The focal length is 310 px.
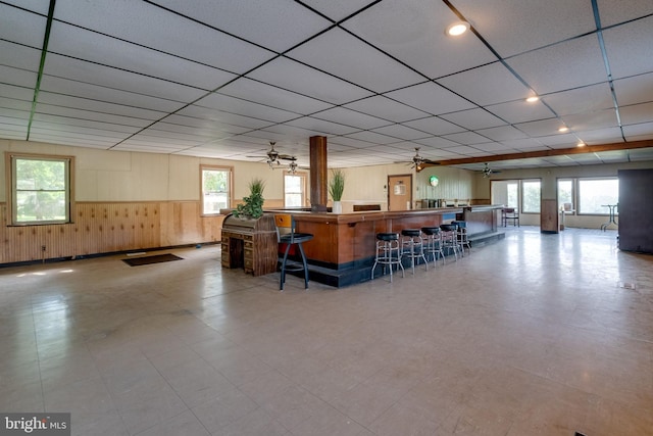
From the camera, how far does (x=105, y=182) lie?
7.66 m

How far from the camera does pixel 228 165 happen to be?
9750mm

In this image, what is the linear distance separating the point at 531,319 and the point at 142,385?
150 inches

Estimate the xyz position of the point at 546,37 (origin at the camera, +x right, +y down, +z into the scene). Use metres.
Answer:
(1.77, -1.45, 2.49)

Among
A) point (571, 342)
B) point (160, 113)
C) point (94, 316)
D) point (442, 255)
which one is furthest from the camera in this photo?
point (442, 255)

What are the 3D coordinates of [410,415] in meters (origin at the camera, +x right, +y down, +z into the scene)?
(0.52, 1.22, 1.92)

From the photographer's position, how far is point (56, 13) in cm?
212

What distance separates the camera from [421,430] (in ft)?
5.85

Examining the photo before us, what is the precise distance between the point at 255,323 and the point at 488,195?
1488 cm

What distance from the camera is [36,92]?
367cm

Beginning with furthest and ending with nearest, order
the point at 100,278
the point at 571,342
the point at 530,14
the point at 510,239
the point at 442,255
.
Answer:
the point at 510,239 > the point at 442,255 > the point at 100,278 > the point at 571,342 > the point at 530,14

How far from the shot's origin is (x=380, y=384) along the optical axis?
7.34ft

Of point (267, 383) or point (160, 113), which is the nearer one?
point (267, 383)

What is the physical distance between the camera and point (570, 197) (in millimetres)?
13336

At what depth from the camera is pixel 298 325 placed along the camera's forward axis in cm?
333

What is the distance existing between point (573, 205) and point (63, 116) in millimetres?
16900

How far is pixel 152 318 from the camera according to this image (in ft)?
11.7

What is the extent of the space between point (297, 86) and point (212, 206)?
6.91 meters

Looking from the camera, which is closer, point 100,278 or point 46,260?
point 100,278

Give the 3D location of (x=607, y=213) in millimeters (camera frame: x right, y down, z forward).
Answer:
(11382, -165, 12539)

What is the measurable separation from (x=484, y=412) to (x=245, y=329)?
2.24 metres

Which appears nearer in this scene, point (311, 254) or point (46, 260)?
point (311, 254)

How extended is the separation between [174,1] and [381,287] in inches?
162
